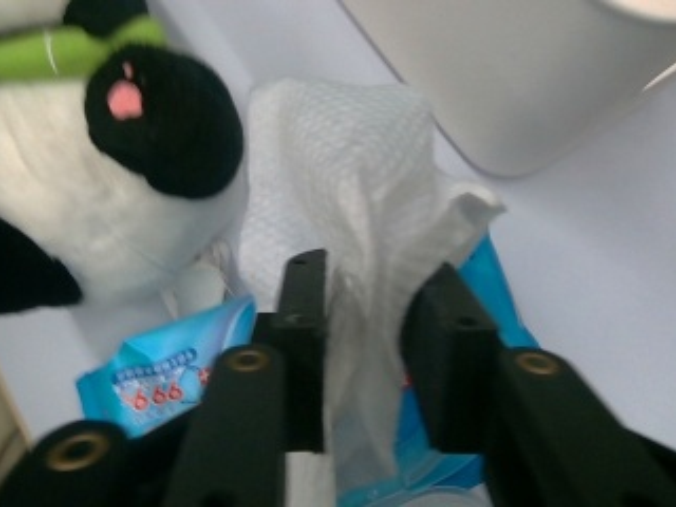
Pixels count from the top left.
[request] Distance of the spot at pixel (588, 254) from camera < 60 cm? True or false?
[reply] true
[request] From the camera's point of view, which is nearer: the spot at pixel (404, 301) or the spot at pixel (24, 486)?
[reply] the spot at pixel (24, 486)
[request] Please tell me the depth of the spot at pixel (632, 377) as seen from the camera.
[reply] roughly 27.5 cm
